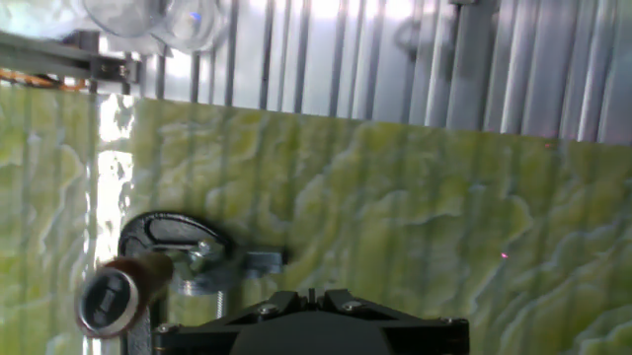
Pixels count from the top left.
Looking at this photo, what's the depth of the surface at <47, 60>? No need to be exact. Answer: 419 mm
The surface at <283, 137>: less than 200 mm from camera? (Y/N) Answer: N
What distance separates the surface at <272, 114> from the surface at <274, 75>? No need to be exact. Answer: 44 mm
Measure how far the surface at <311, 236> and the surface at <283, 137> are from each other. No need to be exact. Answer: 118 mm
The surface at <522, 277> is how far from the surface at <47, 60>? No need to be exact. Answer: 532 mm
